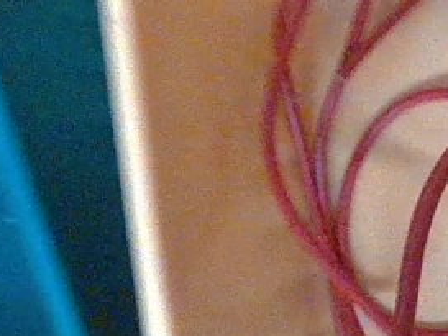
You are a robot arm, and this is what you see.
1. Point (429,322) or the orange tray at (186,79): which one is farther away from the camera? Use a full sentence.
Given point (429,322) and the orange tray at (186,79), the farther one from the lens is point (429,322).
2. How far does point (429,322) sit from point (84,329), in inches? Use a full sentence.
In the real scene, point (84,329) and point (429,322) are separated by 3.3 inches, point to point.
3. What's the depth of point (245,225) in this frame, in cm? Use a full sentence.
In camera coordinates, point (245,225) has a depth of 14.6 centimetres.
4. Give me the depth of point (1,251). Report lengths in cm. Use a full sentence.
In camera coordinates, point (1,251) has a depth of 23.9 centimetres.
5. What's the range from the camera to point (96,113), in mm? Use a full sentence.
Looking through the camera, point (96,113) is about 170 millimetres away.
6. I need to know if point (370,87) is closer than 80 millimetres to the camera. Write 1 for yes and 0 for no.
0
